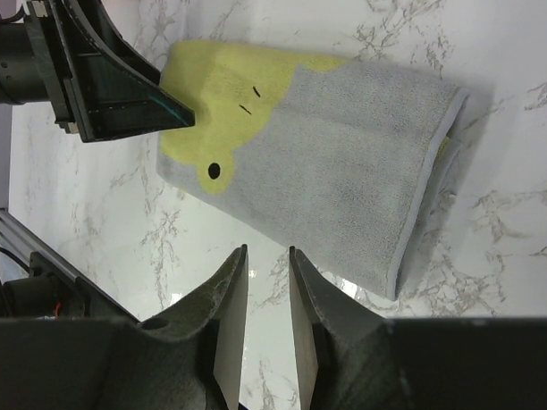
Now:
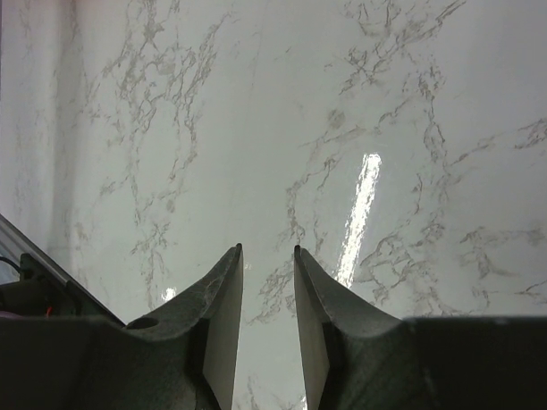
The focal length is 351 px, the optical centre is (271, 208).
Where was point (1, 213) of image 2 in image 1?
[11, 214]
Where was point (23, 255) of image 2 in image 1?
[33, 253]
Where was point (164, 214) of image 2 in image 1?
[175, 202]
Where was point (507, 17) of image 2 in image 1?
out of view
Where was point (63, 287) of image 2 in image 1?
[73, 283]
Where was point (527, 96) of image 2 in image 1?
[536, 58]
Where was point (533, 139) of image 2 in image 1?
[543, 100]
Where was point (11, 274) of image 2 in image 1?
[20, 273]
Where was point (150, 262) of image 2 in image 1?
[160, 251]
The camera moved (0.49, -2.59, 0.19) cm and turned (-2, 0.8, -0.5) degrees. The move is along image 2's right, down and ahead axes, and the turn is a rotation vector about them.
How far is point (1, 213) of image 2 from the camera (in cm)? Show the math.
Same point in image 1: (11, 214)
Lens distortion: small
Corrected for the turn = (11, 214) rotated by (2, -0.8, 0.5) degrees = (3, 199)
Shift in y = 199 - 213 = -14 px
Pixels from centre = 199 - 208 = -9 px
Depth = (focal length * move down - pixels from centre * move ahead) / shift = (351 * (-2.59) - (-9) * 0.19) / (-14) = (-909.09 - (-1.71)) / (-14) = -907.38 / (-14) = 64.8 cm
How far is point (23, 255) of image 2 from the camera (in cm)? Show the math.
Same point in image 1: (33, 253)
Lens distortion: small
Corrected for the turn = (33, 253) rotated by (2, -0.8, 0.5) degrees = (26, 239)
Shift in y = 239 - 255 = -16 px
Pixels from centre = 239 - 208 = 31 px
Depth = (focal length * move down - pixels from centre * move ahead) / shift = (351 * (-2.59) - 31 * 0.19) / (-16) = (-909.09 - 5.89) / (-16) = -914.98 / (-16) = 57.2 cm
